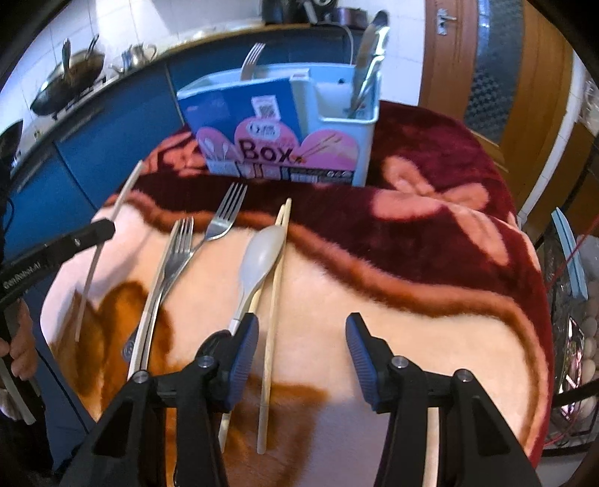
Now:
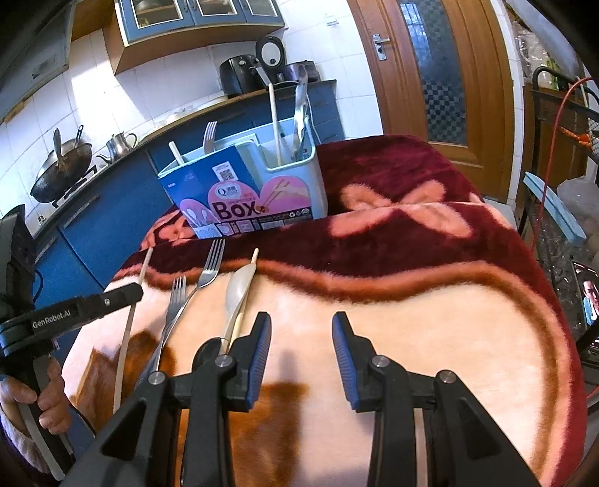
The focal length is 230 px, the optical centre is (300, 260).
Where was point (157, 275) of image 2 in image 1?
[157, 210]
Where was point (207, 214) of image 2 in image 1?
[229, 150]
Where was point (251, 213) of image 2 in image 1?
[283, 160]
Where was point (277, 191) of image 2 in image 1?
[323, 145]
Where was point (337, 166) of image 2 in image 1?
[384, 130]
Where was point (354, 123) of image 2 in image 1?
[393, 84]
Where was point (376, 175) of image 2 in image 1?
[424, 156]
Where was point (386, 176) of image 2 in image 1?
[435, 160]
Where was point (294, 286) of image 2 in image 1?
[326, 267]
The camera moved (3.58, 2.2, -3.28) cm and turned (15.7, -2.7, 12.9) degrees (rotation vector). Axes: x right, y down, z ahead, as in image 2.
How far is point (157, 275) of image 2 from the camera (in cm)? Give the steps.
In image 1: (157, 210)
Lens distortion: too large to triangulate
Estimated depth ≈ 26.1 cm
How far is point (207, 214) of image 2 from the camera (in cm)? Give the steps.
In image 1: (229, 150)
Lens distortion: too large to triangulate
Estimated depth ≈ 26.1 cm
